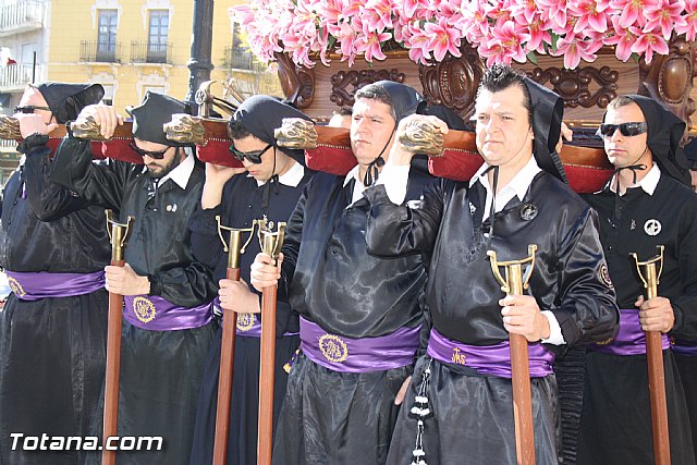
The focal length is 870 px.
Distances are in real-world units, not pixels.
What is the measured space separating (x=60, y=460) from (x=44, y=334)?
28.1 inches

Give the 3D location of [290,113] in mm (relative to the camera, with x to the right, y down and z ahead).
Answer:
(-265, -540, 3953)

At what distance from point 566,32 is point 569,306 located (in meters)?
1.21

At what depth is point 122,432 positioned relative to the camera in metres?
4.39

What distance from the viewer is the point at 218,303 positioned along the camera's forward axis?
4.37 meters

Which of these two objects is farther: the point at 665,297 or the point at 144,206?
the point at 144,206

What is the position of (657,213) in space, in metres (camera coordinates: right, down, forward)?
(1.37, -0.08, 3.85)

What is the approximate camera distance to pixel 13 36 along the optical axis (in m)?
31.9

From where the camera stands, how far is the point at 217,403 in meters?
4.05

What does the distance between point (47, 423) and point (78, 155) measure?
1523 millimetres

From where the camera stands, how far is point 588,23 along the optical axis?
3375 millimetres

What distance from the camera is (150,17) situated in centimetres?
2889

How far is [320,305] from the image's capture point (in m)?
3.50

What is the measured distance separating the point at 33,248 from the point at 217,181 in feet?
4.38

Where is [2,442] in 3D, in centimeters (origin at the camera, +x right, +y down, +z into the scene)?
(-195, 118, 489)

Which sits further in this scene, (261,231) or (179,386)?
(179,386)

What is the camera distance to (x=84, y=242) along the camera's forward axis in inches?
196

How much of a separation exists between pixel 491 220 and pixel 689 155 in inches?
70.7

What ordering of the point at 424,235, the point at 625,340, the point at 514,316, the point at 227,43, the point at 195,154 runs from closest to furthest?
1. the point at 514,316
2. the point at 424,235
3. the point at 625,340
4. the point at 195,154
5. the point at 227,43

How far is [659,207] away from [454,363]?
1.40m

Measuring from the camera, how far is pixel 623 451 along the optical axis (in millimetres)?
3816

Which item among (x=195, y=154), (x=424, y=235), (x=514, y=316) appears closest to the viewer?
(x=514, y=316)

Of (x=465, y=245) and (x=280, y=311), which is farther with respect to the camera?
(x=280, y=311)
